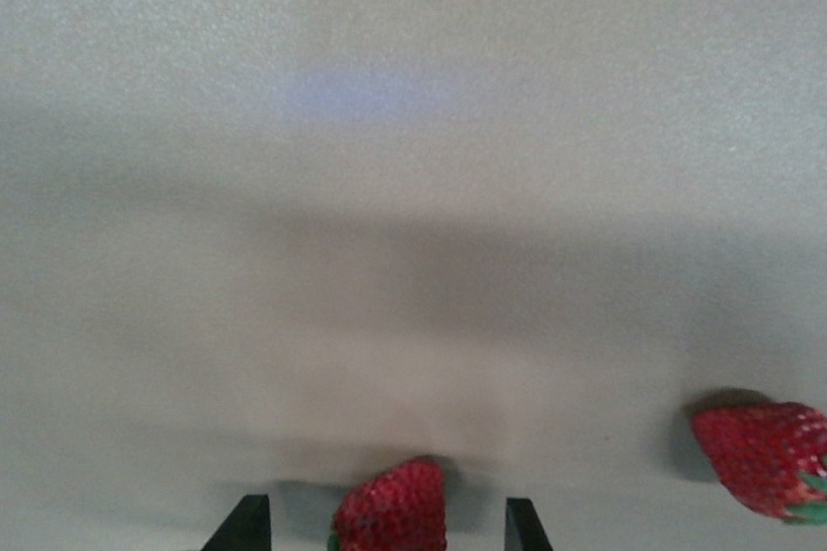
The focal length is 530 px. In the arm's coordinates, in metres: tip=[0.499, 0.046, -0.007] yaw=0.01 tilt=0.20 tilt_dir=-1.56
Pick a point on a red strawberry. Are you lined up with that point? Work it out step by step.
Red strawberry: at (388, 543)
Going straight down, the gripper lands at: (391, 518)
Gap right in the image ≈ 0.001 m
Gap up in the image ≈ 0.015 m, ignoring height (the point only appears below the landing spot because of the viewpoint)
Image right, in the arm's axes = (cos(yaw), sin(yaw)) = (cos(0.01), sin(0.01)) = (1.000, 0.010)
Image up, in the arm's axes = (-sin(yaw), cos(yaw)) = (-0.010, 1.000)
Move = gap right · image right + gap up · image up = 0.001 · (1.000, 0.010) + 0.015 · (-0.010, 1.000) = (0.001, 0.015) m
Goal = tip + move = (0.499, 0.046) + (0.001, 0.015) = (0.500, 0.061) m
Distance to move = √(0.001² + 0.015²) = 0.015 m
Lined up (within 0.02 m)? 0.015 < 0.02, so yes
